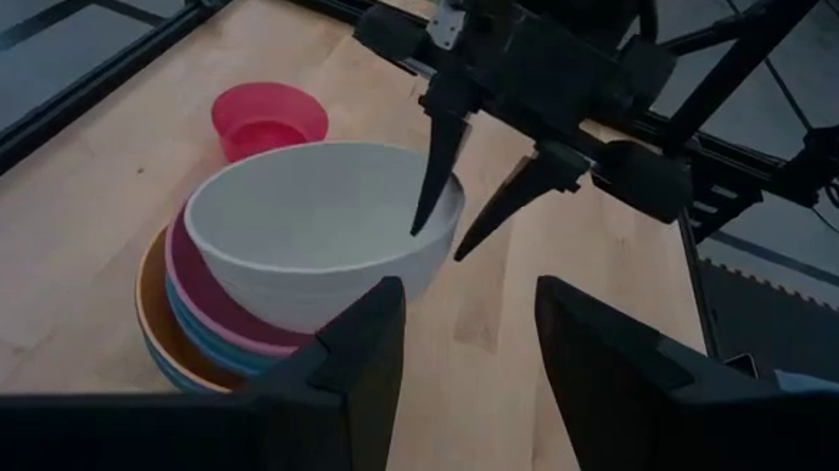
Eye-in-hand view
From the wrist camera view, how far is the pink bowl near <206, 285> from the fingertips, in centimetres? 19.9 cm
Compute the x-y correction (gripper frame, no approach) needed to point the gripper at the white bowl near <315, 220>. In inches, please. 3.6 in to the left / 2.2 in down
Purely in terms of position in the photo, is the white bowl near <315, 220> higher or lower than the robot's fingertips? higher
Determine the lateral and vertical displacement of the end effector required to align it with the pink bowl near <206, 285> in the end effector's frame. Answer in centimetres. 13.5 cm to the left / 6.7 cm down
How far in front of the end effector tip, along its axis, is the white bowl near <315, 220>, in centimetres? 20.0 cm
